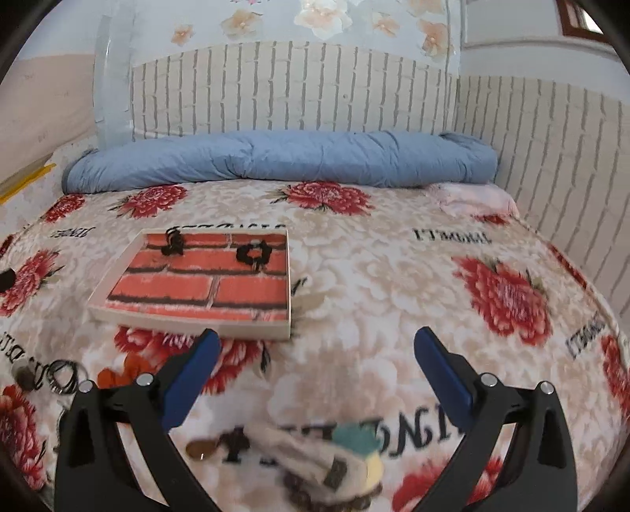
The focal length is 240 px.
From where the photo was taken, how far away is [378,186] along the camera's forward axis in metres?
0.839

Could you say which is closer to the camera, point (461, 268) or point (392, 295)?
point (392, 295)

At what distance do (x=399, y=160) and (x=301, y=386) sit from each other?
80.2 cm

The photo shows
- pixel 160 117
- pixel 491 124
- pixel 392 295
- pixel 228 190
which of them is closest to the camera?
pixel 392 295

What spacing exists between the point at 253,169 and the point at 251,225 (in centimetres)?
34.0

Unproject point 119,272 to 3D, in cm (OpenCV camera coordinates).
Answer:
(-37.1, 2.7, 34.6)

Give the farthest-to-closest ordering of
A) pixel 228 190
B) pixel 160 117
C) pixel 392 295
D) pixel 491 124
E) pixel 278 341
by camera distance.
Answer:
1. pixel 160 117
2. pixel 491 124
3. pixel 228 190
4. pixel 392 295
5. pixel 278 341

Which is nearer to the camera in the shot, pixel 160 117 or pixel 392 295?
pixel 392 295

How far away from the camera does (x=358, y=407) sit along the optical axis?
22.8 centimetres

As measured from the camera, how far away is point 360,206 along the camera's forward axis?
2.214ft

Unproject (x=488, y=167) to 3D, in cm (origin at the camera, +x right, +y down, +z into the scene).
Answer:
(70.4, -37.1, 75.1)

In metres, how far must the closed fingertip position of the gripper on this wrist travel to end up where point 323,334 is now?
0.199

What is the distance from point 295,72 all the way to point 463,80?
93.2cm

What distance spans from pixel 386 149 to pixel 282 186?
16.21 inches

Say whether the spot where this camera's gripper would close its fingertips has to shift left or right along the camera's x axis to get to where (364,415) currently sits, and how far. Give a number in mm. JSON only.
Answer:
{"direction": "right", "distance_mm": 51}

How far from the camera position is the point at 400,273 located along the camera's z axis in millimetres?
432

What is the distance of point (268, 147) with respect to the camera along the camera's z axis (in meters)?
0.794

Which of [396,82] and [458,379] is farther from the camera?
[396,82]

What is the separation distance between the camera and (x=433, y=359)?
87mm

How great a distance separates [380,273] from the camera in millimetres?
423

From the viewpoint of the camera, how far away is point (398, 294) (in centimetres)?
38.3

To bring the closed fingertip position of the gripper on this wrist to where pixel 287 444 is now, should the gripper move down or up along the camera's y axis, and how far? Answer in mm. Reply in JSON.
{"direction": "down", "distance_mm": 132}

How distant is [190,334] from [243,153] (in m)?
0.682

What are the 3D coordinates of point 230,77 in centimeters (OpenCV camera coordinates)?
(-42.1, -89.6, 90.0)

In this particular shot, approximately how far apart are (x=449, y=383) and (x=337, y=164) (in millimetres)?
812

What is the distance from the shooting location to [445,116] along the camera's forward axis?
1.075 meters

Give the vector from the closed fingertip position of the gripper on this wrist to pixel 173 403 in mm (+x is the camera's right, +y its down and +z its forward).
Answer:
(-49, 12, -69)
